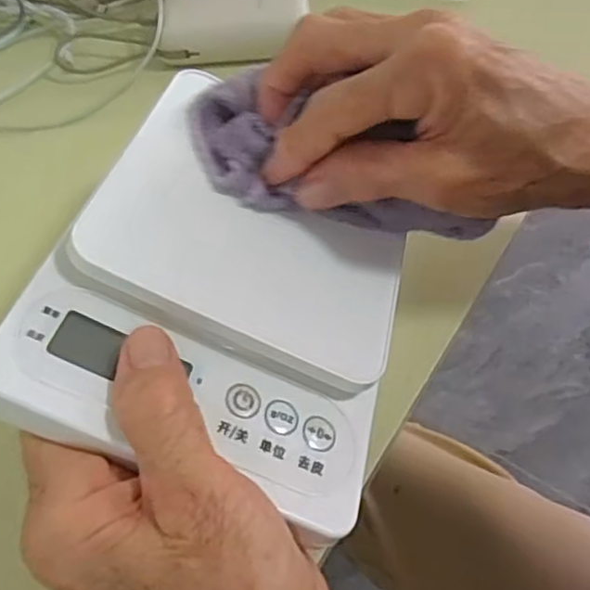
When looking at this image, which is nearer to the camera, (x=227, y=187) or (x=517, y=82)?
(x=517, y=82)

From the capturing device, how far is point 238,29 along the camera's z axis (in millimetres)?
400

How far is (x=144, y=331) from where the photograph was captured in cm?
21.9

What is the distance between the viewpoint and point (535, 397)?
1072mm

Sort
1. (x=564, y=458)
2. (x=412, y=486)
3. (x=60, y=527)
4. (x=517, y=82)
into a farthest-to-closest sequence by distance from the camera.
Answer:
(x=564, y=458) → (x=412, y=486) → (x=517, y=82) → (x=60, y=527)

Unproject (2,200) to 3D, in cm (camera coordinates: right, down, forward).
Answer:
(-17.0, -5.6, 36.7)

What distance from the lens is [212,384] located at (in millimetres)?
232

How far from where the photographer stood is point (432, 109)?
218mm

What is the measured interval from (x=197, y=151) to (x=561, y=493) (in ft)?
3.020

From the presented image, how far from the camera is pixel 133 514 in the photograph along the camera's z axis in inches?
7.72

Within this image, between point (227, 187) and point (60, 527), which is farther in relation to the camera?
point (227, 187)

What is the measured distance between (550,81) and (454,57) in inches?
1.64

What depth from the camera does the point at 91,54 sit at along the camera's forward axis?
42.7 cm

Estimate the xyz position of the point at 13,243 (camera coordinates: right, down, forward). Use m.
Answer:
(-0.155, -0.030, 0.350)

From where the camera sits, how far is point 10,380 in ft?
0.669

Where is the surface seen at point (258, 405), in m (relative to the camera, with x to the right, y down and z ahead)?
(-0.013, 0.038, 0.235)

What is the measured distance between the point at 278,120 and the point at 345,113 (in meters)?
0.047

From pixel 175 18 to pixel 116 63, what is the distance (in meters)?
0.051

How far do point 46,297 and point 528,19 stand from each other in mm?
582

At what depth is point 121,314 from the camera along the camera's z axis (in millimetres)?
232

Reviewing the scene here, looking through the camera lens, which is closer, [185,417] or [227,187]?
[185,417]

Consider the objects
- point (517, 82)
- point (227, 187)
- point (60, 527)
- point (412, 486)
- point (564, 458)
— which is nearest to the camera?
point (60, 527)

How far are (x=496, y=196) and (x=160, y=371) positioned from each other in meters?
0.133
